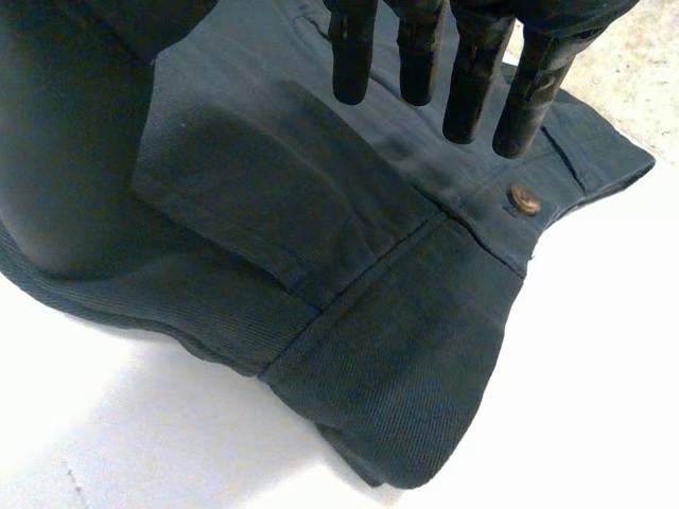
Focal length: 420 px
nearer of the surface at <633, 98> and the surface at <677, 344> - the surface at <677, 344>
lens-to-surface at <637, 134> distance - 57.0 centimeters
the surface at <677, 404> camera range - 17.0 centimeters
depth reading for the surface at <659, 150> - 55.8 centimeters
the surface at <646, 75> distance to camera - 54.7 centimeters
